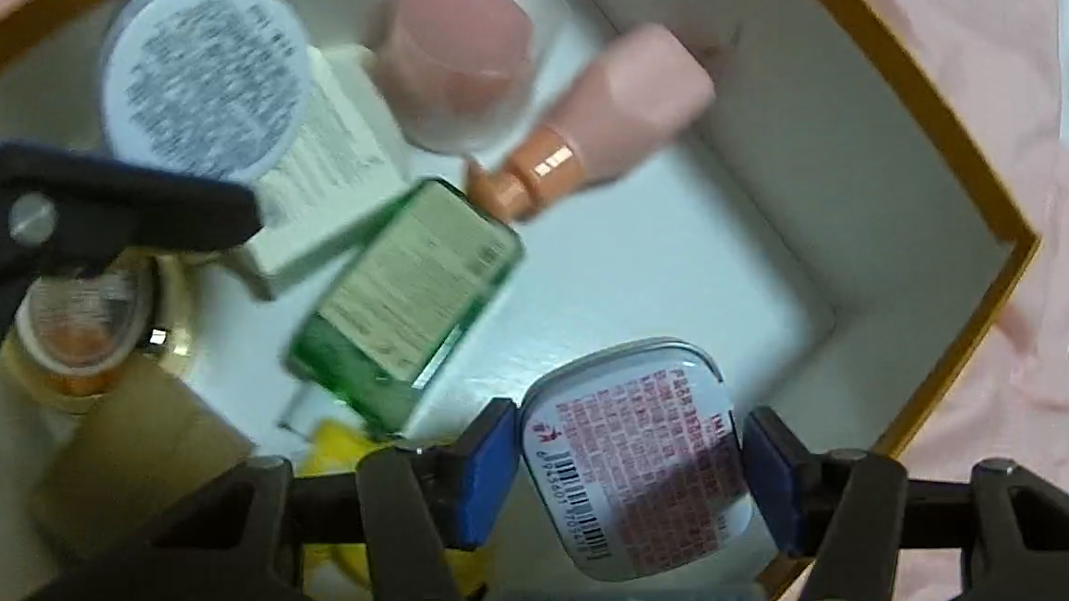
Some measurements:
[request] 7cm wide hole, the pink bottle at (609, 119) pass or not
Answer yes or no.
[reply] yes
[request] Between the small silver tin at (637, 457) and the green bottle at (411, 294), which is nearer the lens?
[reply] the small silver tin
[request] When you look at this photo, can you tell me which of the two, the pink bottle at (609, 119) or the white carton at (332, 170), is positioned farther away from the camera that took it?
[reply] the pink bottle
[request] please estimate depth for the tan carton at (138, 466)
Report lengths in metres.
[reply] 0.134m
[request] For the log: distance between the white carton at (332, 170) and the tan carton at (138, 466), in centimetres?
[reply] 11.3cm
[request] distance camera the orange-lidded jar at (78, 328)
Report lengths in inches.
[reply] 6.2in
